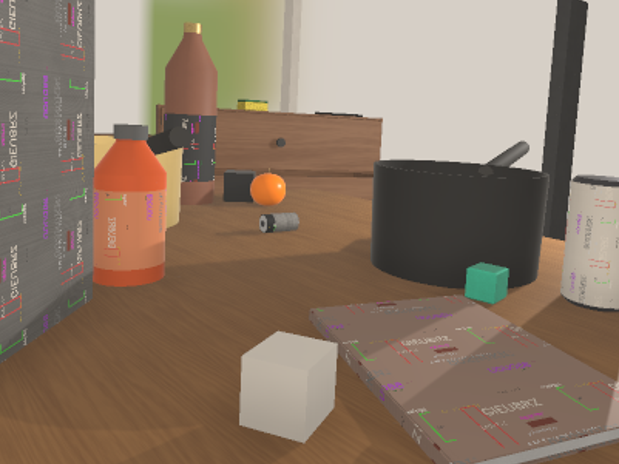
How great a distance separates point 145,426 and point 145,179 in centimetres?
26.4

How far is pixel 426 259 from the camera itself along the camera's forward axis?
0.553 metres

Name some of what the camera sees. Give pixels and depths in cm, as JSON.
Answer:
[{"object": "block", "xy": [487, 282], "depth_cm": 50.3}, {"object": "book", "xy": [482, 386], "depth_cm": 33.0}, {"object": "battery", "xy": [278, 222], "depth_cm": 76.6}]

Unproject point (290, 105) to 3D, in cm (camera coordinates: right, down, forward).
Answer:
(-9.0, -63.0, 269.4)

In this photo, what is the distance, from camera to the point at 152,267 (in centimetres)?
53.6

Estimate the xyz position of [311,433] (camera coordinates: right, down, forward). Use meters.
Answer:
(0.002, 0.104, 0.296)

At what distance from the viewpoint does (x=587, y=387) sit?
32.9 cm

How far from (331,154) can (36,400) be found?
4.548ft

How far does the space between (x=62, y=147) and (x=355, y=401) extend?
27.5cm

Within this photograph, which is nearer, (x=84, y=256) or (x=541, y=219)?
(x=84, y=256)

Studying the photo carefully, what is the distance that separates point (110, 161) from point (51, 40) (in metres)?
0.143

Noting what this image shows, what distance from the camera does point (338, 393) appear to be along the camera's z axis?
1.111 feet

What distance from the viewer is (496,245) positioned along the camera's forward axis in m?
0.537

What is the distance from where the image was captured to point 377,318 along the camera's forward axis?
0.436m

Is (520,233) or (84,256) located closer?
(84,256)

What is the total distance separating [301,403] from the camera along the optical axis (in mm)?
286

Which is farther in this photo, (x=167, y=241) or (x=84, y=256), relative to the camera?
(x=167, y=241)

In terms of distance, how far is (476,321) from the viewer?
0.434m
